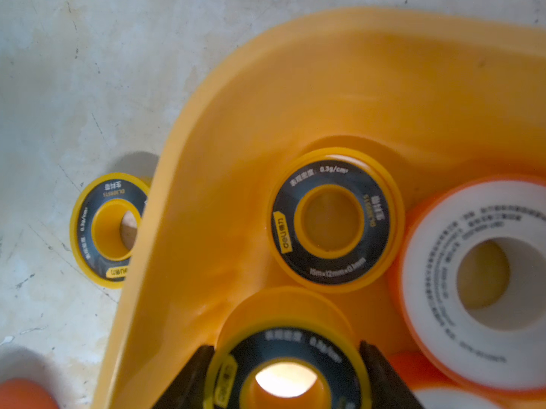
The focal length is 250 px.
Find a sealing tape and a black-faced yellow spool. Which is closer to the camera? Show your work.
Sealing tape: pixel (116, 195), depth ≈ 12.5 cm
Black-faced yellow spool: pixel (286, 326), depth ≈ 7.3 cm
Compare the depths: 7.3 < 12.5
Closer to the camera: black-faced yellow spool
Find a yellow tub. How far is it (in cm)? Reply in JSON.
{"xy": [505, 82], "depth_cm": 6.5}
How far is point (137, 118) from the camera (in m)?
0.15
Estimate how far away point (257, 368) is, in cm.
7.4
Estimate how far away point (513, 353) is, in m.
0.09
